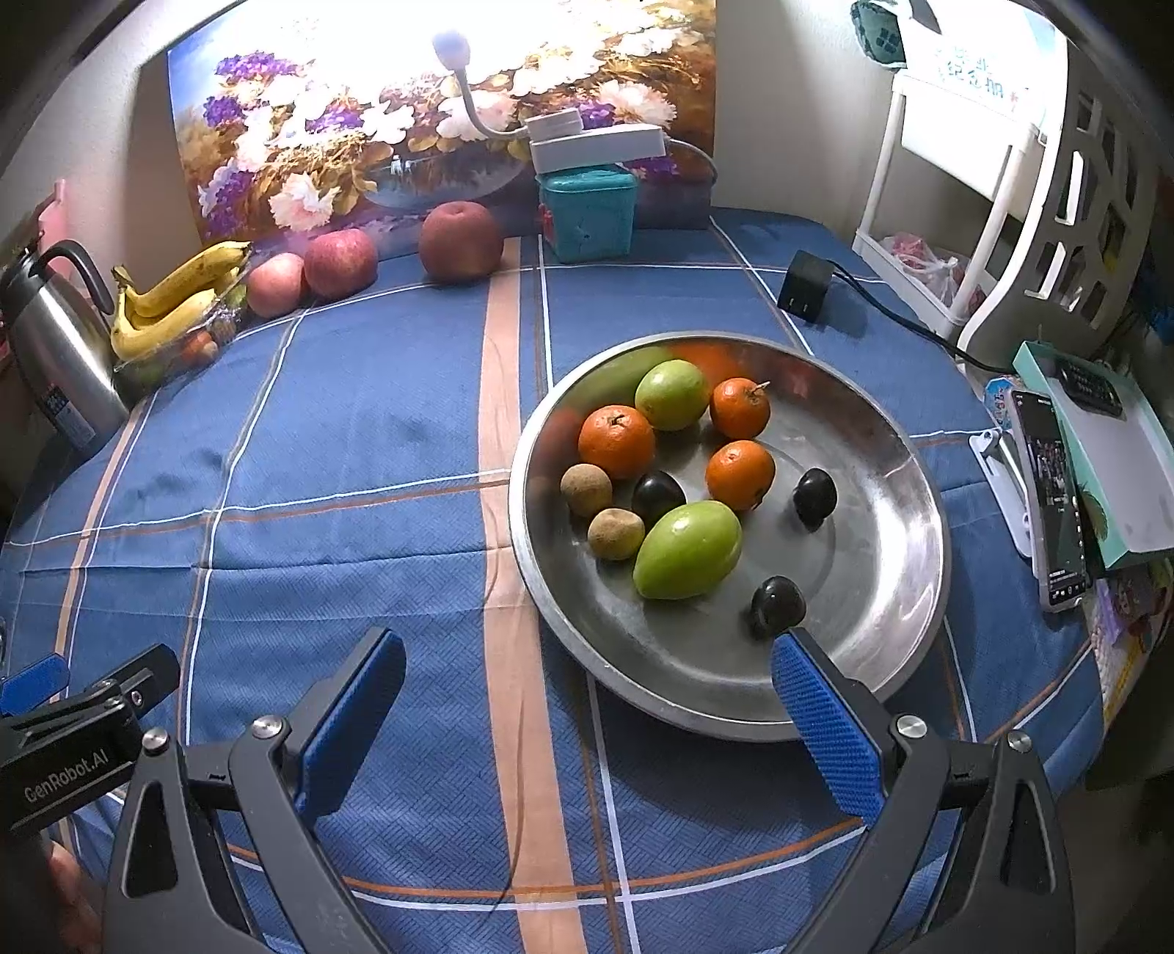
How wide is the green fruit located at x=690, y=551 where the fingers would close on it (inches)? Digits only.
1.7
The green fruit located at x=690, y=551 — depth (inches)? Digits only.
7.2
Depth of the steel bowl from the viewer (inches)? Digits only.
8.1
